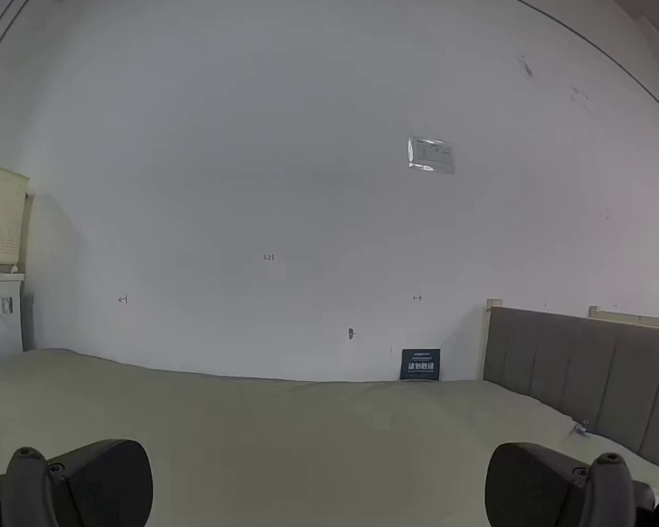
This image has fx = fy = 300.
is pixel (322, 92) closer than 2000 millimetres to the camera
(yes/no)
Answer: Yes.
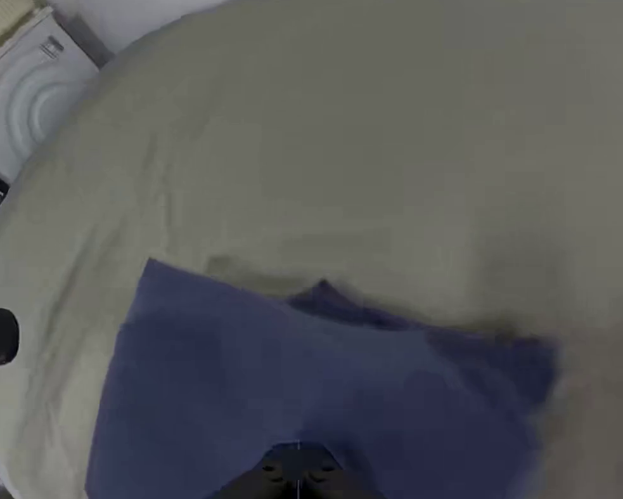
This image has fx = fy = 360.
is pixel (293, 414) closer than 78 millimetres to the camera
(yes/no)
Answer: No.
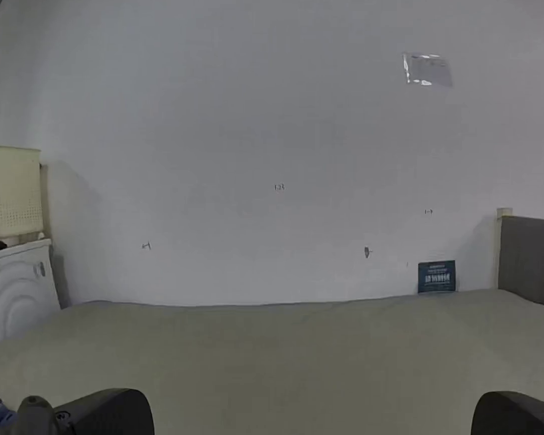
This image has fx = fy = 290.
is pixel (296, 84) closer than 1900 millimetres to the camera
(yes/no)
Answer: Yes.
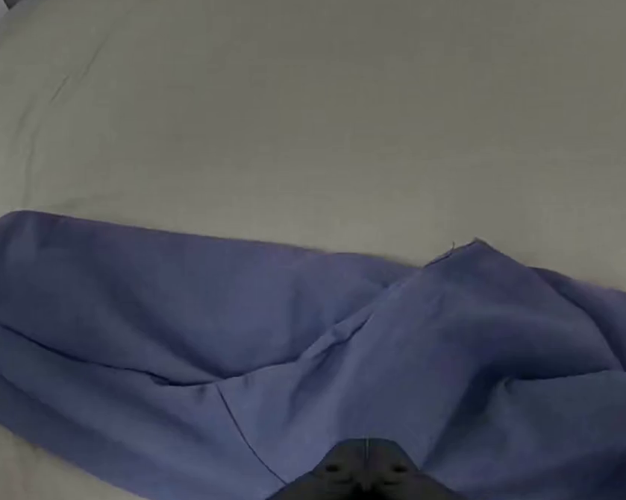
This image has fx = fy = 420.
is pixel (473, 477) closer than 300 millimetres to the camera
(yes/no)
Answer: Yes.
